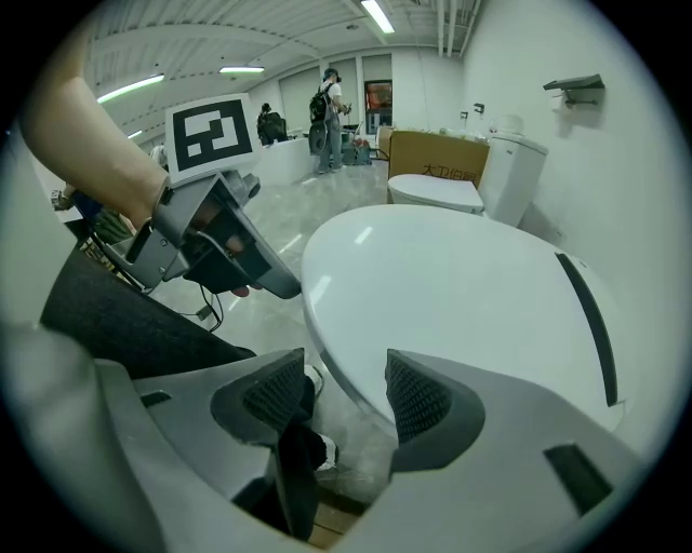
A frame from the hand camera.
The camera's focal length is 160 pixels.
- the point at x=236, y=300–the point at x=348, y=124 distance (centimeters): 508.4
- the point at x=309, y=194–the point at x=373, y=196 distance (centimeters): 73.1
- the point at x=473, y=204–the point at x=395, y=130 distance (centimeters): 70.8
